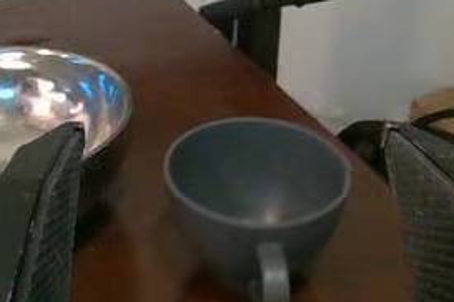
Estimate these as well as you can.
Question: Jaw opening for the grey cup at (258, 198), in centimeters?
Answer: 8.9 centimeters

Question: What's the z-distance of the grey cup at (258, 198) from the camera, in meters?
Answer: 0.367 meters

